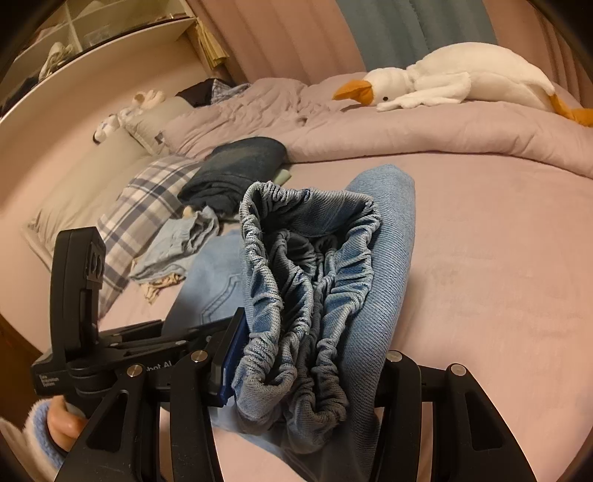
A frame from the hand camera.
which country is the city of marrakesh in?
marrakesh is in morocco.

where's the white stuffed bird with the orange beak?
it's lying on the pink blanket at the far side of the bed.

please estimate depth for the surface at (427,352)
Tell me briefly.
Approximately 15.7 cm.

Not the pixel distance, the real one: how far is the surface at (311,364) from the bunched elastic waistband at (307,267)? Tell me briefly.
Around 4.2 cm.

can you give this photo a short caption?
gripper holding folded jeans over a bed

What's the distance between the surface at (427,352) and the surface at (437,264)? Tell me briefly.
About 9.8 cm, straight-line.

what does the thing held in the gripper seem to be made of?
blue denim

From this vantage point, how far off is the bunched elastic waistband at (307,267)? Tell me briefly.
Depth: 10.0 cm.

